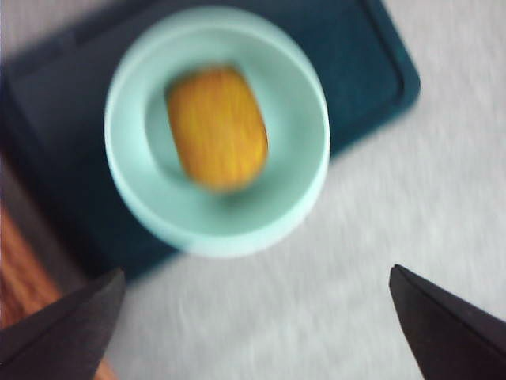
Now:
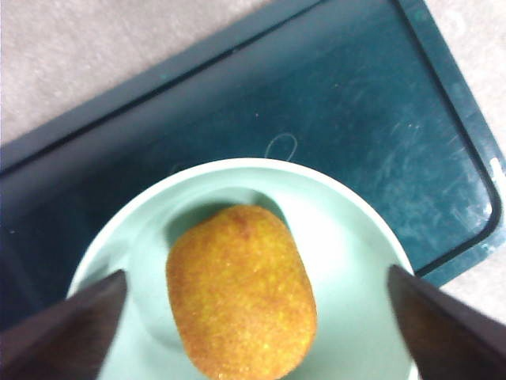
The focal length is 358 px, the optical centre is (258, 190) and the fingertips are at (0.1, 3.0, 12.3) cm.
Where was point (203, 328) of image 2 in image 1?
[192, 142]
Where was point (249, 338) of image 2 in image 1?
[222, 148]
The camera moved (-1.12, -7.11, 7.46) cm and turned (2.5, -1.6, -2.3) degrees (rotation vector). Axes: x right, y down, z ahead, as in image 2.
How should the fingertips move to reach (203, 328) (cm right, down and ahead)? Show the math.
Same point in image 1: (192, 142)
Lens distortion: small
Corrected for the turn = (192, 142) rotated by (-2.5, 1.6, 2.3) degrees = (204, 156)
Disparity in y = 156 − 328 = -172 px
Pixels from centre = 156 − 190 = -34 px
Depth = (focal length × move down − pixels from centre × move ahead) / disparity = (358 × (-7.11) − (-34) × 7.46) / (-172) = (-2545.38 − (-253.64)) / (-172) = -2291.74 / (-172) = 13.3 cm
Right of the camera = (x − centre x) × depth / focal length = (203 − 258) × 13.3 / 358 = -2.0 cm
Down from the camera = (y − centre y) × depth / focal length = (328 − 190) × 13.3 / 358 = 5.1 cm
From the fingertips = (right, down, depth) − fingertips = (-2.0, 5.1, 13.3) − (0.1, 3.0, 12.3) = (-2.1, 2.1, 1.0) cm
Between the fingers? no
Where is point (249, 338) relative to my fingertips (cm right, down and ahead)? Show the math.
Same point in image 1: (222, 148)
Lens distortion: small
Corrected for the turn = (222, 148) rotated by (-2.5, 1.6, 2.3) degrees = (234, 163)
Disparity in y = 163 − 338 = -175 px
Pixels from centre = 163 − 190 = -27 px
Depth = (focal length × move down − pixels from centre × move ahead) / disparity = (358 × (-7.11) − (-27) × 7.46) / (-175) = (-2545.38 − (-201.42)) / (-175) = -2343.96 / (-175) = 13.4 cm
Right of the camera = (x − centre x) × depth / focal length = (249 − 258) × 13.4 / 358 = -0.3 cm
Down from the camera = (y − centre y) × depth / focal length = (338 − 190) × 13.4 / 358 = 5.5 cm
From the fingertips = (right, down, depth) − fingertips = (-0.3, 5.5, 13.4) − (0.1, 3.0, 12.3) = (-0.4, 2.5, 1.1) cm
Between the fingers? no
